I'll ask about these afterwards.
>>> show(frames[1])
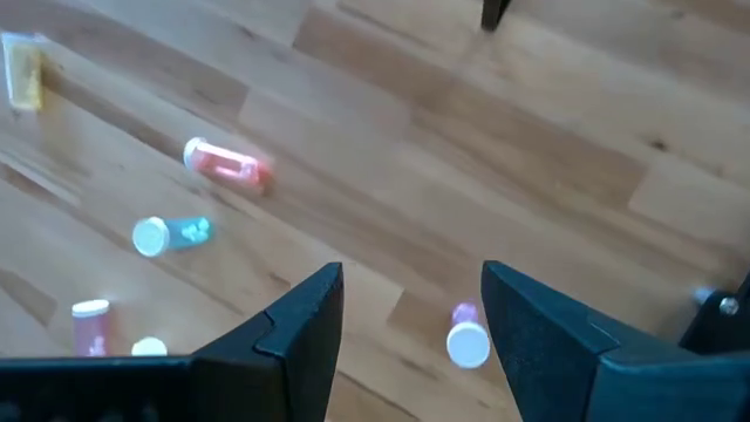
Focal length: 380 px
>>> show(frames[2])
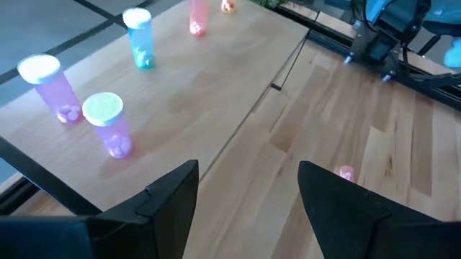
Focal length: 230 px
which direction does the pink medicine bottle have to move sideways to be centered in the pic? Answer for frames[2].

Right

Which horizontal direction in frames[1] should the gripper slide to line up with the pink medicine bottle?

Left

